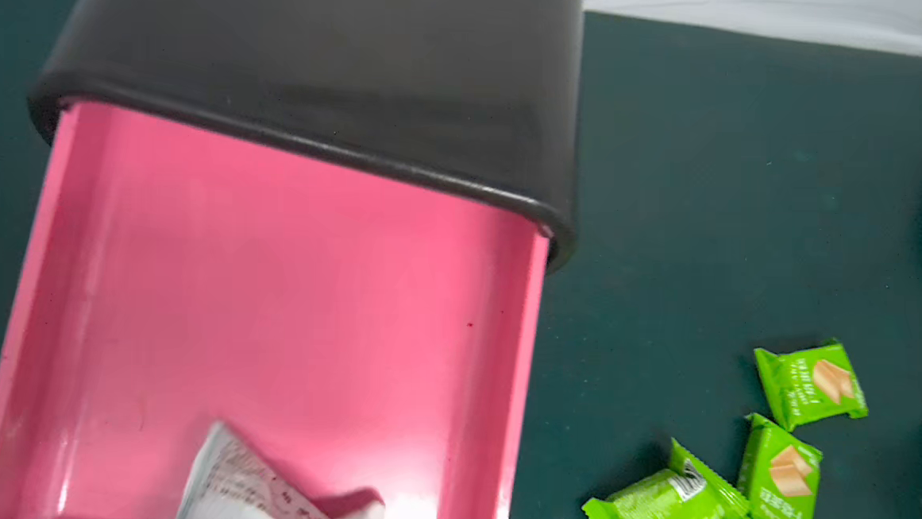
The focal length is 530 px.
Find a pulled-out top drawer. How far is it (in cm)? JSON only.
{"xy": [268, 300], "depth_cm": 20.6}
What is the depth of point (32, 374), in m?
0.177
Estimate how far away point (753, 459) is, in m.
0.344
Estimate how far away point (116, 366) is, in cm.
19.7
